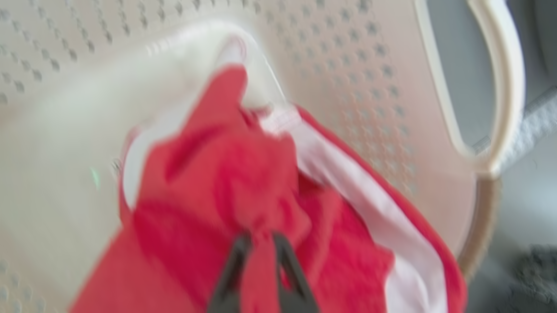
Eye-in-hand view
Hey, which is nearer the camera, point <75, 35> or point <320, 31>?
Point <75, 35>.
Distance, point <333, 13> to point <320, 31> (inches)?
About 0.7 in.
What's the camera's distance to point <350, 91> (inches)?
About 10.2 in.
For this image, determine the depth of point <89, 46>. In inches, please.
About 9.2 in.
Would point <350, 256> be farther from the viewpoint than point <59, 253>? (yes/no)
No.
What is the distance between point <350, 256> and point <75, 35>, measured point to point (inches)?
About 7.9 in.
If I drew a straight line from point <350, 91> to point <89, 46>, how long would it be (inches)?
About 6.8 in.
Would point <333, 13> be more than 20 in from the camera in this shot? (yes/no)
No.
